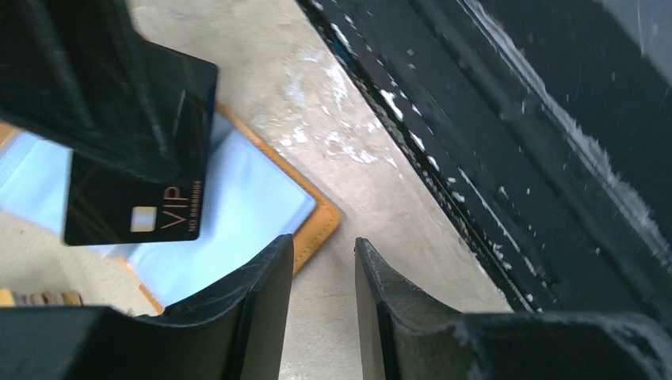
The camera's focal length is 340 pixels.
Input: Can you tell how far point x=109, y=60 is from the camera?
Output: 12.0 cm.
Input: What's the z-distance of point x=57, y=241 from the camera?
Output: 19.3 cm.
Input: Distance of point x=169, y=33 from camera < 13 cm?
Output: No.
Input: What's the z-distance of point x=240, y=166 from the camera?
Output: 17.3 cm.
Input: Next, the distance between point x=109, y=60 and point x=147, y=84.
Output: 1.4 cm.
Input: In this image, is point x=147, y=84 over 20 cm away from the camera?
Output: No.
